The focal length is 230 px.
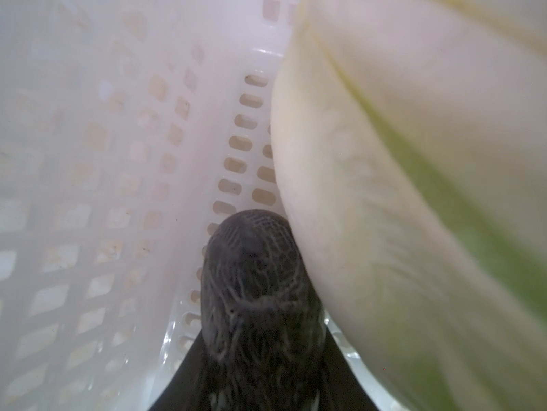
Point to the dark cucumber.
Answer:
(259, 285)

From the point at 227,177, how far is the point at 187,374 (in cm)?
6.5

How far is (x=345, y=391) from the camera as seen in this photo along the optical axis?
0.061m

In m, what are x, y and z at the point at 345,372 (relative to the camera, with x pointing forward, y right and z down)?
(0.066, 0.020, 0.043)

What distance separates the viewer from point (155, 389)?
3.86 inches

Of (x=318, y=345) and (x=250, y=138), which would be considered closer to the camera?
(x=318, y=345)

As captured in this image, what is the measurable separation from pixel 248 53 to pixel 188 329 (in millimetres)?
111

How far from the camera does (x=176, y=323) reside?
0.099 meters

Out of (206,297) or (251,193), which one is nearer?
(206,297)

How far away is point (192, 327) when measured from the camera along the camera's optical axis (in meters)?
0.100

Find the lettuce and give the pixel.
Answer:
[427, 178]

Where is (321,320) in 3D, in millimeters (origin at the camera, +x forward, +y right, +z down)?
(74, 15, 33)

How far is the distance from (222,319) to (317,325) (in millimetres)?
28

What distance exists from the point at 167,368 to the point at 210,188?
74 millimetres

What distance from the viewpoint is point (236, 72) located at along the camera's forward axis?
0.301 ft

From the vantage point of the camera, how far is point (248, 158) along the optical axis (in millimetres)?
99

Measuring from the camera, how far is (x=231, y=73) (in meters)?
0.091

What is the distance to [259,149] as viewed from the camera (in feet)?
0.324
